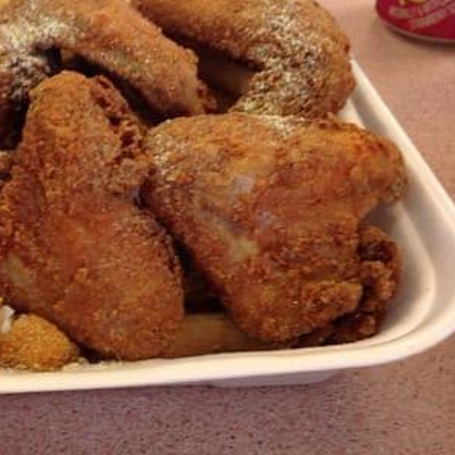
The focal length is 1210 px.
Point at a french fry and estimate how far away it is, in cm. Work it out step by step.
Pixel: (210, 337)
Endpoints: (175, 337), (278, 345)
Span in pixels = sqrt((278 - 175)^2 + (345 - 337)^2) = 103 px
Actual span: about 3.3 cm
Distance = focal length * actual span / span in pixels = 1210 * 3.3 / 103 = 38.8 cm
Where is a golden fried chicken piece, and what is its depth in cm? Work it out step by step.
Pixel: (68, 225)
Endpoints: (34, 91), (138, 357)
Span in pixels = sqrt((138 - 34)^2 + (357 - 91)^2) = 286 px
Actual span: about 9.1 cm
Distance = focal length * actual span / span in pixels = 1210 * 9.1 / 286 = 38.5 cm
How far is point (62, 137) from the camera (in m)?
0.390
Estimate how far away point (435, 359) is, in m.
0.429
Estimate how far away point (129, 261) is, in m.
0.381
